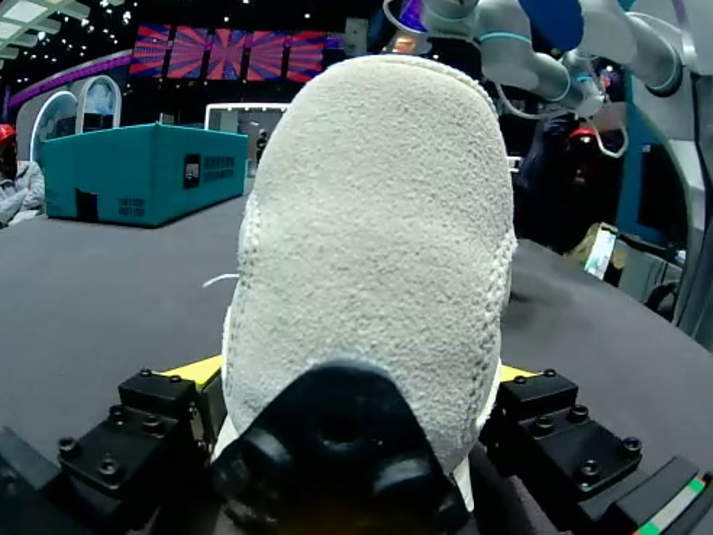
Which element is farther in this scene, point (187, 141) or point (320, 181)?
point (187, 141)

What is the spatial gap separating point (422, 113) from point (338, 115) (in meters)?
0.019

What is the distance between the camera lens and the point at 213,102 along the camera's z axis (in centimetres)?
438.9

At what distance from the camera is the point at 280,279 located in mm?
63

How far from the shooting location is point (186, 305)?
0.192m

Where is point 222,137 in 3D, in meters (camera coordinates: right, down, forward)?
(-0.260, -0.248, 0.513)

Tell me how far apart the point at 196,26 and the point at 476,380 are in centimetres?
631.7

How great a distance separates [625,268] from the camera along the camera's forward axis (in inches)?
34.10

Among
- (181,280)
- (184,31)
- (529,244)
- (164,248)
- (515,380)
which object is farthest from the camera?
(184,31)

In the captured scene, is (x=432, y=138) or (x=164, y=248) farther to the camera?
(x=164, y=248)

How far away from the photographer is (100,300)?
16.9 cm

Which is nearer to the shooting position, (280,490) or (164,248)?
(280,490)

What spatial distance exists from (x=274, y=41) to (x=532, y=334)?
19.590ft

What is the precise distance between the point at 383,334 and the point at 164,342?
0.150 metres

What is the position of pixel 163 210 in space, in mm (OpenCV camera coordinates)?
(-273, -76, 366)

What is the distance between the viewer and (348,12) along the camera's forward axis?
4320 millimetres

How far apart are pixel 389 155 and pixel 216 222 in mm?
411

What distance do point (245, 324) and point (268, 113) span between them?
18.873 ft

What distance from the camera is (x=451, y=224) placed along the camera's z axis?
62 millimetres

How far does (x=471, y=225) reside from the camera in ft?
0.204

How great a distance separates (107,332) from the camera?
140 millimetres

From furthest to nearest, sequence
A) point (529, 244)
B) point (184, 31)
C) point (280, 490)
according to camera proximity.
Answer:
point (184, 31)
point (529, 244)
point (280, 490)

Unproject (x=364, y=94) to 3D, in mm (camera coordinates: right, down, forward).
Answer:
(2, -40, 63)
